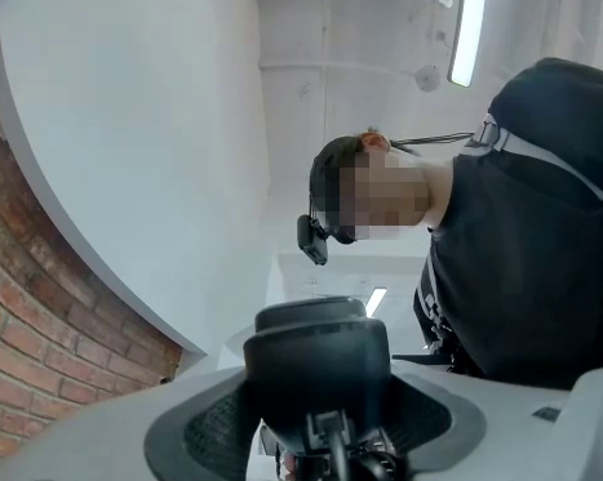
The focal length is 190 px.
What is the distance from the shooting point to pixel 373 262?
4.382ft

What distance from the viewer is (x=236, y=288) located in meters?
0.96

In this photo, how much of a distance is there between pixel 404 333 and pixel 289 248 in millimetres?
4374

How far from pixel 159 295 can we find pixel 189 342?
0.807 feet

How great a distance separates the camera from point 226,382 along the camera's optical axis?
0.07 meters

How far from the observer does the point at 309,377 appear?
0.239 feet

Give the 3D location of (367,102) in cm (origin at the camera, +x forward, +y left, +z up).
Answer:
(146.5, -53.5, 119.5)

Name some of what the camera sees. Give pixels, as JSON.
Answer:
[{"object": "desk telephone", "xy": [208, 439]}]

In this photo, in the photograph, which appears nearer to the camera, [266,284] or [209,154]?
[209,154]

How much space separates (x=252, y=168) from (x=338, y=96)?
95.3 centimetres

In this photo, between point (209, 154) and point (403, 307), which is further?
point (403, 307)

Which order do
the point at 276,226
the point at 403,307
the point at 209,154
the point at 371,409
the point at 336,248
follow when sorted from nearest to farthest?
the point at 371,409 → the point at 209,154 → the point at 336,248 → the point at 276,226 → the point at 403,307

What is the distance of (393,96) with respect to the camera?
138.8cm

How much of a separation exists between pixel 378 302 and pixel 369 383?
3.24 meters

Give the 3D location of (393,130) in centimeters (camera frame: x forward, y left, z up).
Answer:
(158.7, -81.1, 102.5)

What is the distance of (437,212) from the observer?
11.16 inches

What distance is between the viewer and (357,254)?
1296mm

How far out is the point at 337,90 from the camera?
1.44m
